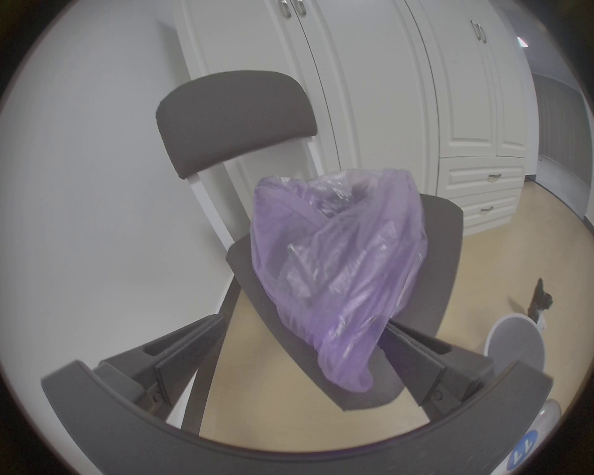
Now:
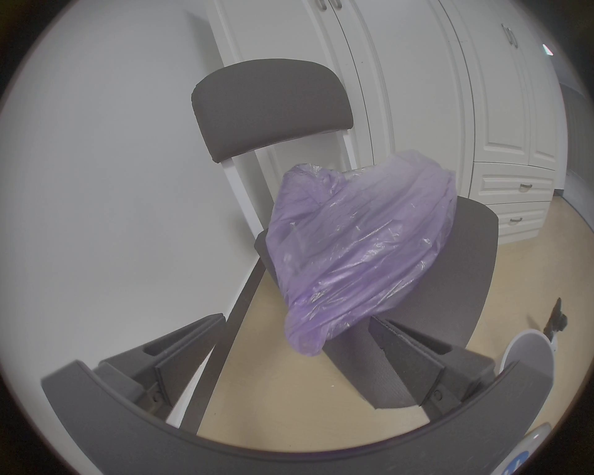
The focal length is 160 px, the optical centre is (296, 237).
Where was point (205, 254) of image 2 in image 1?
[181, 269]
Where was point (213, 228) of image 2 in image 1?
[186, 242]
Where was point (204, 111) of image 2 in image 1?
[168, 128]
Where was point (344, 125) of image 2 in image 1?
[309, 133]
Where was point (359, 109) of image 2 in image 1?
[323, 116]
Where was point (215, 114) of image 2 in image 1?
[179, 131]
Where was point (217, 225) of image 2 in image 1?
[191, 239]
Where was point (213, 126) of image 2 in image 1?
[177, 142]
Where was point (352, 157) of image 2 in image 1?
[317, 163]
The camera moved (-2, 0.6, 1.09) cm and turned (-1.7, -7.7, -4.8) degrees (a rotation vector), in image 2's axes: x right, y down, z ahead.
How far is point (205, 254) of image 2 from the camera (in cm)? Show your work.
In image 1: (181, 269)
Lens distortion: too large to triangulate
Depth by eye ≈ 54.0 cm
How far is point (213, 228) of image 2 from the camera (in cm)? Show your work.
In image 1: (186, 242)
Lens distortion: too large to triangulate
Depth by eye ≈ 59.1 cm
